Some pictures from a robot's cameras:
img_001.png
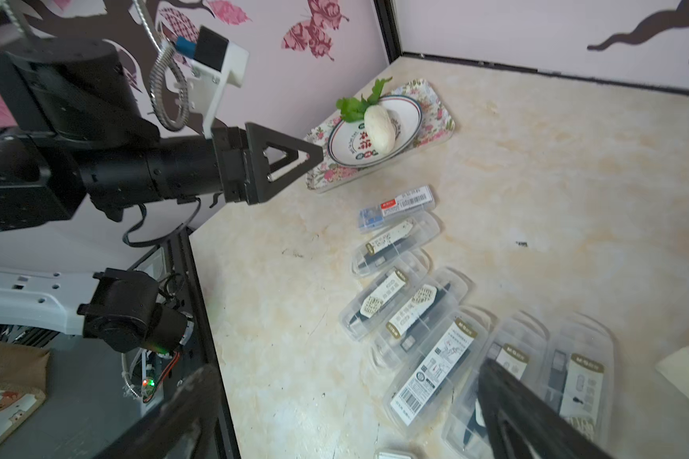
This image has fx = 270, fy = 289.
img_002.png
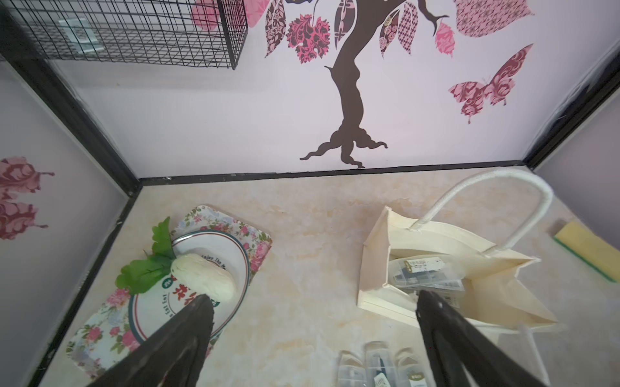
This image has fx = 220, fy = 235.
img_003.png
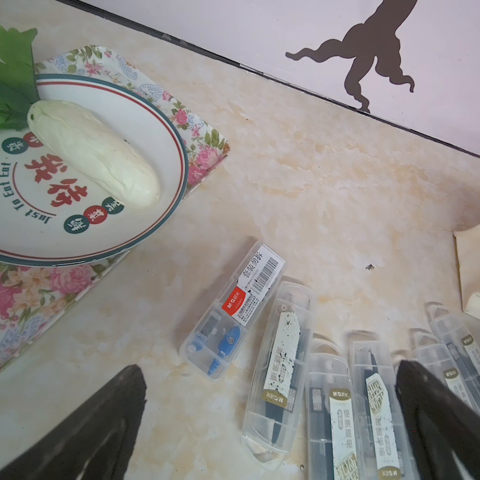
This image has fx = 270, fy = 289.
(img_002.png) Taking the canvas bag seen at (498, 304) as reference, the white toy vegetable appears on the left side in the photo.
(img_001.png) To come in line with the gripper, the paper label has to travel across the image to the left.
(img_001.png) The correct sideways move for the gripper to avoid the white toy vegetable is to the left.
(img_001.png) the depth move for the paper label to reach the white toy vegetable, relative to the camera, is farther
